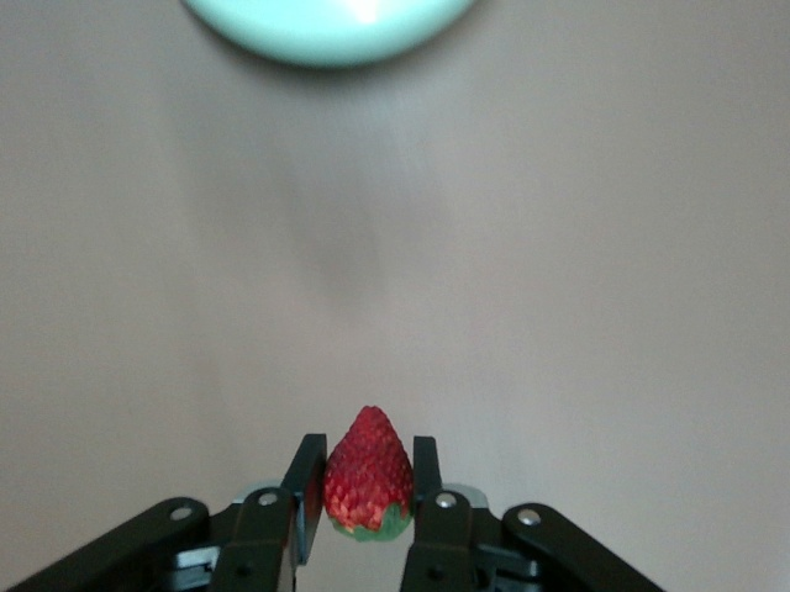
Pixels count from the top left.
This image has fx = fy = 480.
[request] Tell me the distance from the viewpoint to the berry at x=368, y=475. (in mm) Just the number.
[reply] 133
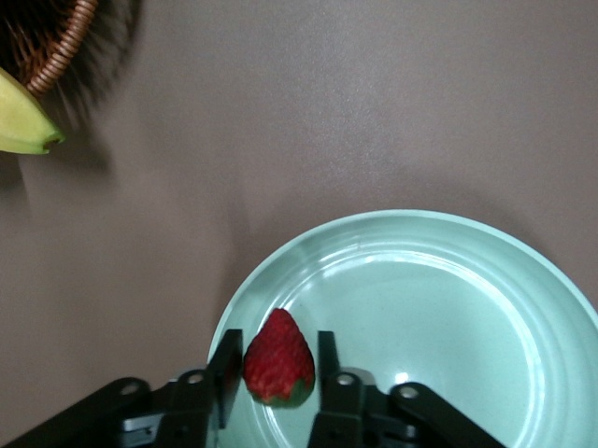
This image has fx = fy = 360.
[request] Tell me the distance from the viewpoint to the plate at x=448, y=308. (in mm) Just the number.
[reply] 188
